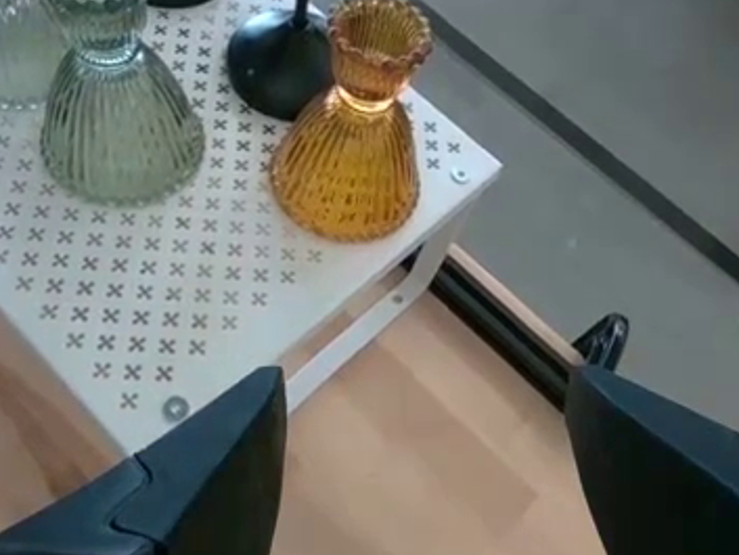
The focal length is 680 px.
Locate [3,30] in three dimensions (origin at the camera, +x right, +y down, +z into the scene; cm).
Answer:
(-15.5, -10.4, 28.9)

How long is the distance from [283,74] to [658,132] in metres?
1.806

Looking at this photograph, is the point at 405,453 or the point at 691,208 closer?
the point at 405,453

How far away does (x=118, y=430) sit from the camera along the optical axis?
245mm

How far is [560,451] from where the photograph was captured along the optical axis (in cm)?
42.2

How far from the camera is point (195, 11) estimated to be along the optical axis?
13.96 inches

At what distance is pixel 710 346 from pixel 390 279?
137.2 cm

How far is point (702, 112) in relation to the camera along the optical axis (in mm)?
1971

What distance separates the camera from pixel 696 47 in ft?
6.930

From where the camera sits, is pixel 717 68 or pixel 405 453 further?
pixel 717 68

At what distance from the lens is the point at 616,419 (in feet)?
0.290

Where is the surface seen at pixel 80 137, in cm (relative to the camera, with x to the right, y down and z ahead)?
(-11.6, -5.7, 27.6)

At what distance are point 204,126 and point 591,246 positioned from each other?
145.7 cm

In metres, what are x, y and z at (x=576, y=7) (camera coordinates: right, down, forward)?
(0.635, -0.826, 2.084)

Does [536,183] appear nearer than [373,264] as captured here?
No

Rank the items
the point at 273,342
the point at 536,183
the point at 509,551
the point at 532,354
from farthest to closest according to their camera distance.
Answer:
the point at 536,183 > the point at 532,354 > the point at 509,551 > the point at 273,342

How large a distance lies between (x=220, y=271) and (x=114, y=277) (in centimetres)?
4.2

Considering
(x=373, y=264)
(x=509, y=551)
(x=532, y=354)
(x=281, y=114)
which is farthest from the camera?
(x=532, y=354)

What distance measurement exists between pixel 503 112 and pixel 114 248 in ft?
5.407

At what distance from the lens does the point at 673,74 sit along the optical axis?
6.655 ft

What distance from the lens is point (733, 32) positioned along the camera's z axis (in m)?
2.186

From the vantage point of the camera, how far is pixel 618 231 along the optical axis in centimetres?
168.3

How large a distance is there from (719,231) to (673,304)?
0.982ft
